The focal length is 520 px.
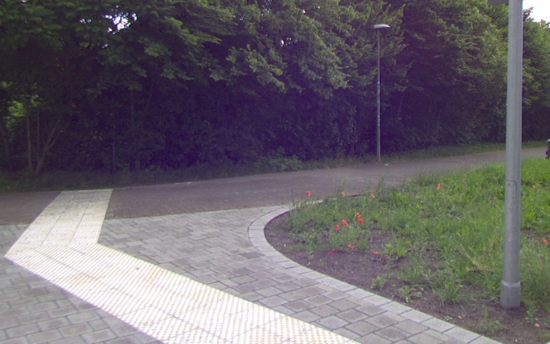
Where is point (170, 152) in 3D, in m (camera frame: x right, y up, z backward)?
(-2.59, 0.48, -13.03)

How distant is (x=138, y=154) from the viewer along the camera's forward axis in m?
12.4

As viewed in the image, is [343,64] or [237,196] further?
[343,64]

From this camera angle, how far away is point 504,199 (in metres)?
8.50

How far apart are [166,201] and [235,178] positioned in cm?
280

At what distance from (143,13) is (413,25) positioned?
10649 mm

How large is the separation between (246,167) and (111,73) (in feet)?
12.4

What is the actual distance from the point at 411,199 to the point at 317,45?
5463 mm

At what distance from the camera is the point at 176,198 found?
8881 mm

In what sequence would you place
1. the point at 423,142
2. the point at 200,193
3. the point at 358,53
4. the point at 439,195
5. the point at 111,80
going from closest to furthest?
the point at 439,195 → the point at 200,193 → the point at 111,80 → the point at 358,53 → the point at 423,142

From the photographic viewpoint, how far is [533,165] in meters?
12.2

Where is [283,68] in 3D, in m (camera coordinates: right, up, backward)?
(0.20, 2.27, -11.64)

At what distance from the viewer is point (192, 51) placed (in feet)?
33.4

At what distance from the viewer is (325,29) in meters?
12.9

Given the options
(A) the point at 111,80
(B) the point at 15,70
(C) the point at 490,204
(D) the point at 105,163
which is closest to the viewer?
(C) the point at 490,204

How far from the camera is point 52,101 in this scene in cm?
1150

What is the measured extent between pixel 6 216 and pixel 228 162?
253 inches

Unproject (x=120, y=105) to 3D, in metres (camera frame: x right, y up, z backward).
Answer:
(-3.69, 1.56, -12.50)

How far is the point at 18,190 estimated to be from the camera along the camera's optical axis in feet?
33.1

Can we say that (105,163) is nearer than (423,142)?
Yes

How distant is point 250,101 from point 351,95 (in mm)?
4517

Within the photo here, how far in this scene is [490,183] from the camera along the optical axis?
10460 mm

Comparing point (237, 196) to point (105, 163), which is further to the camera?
point (105, 163)
